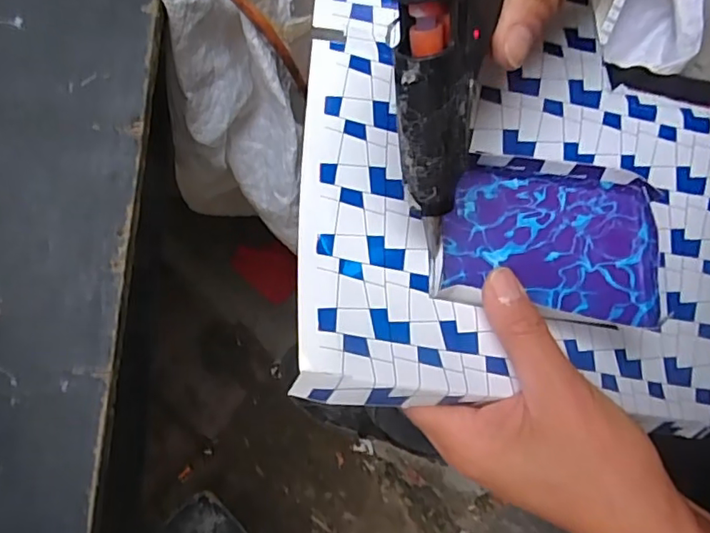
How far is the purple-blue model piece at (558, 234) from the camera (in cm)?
28.0
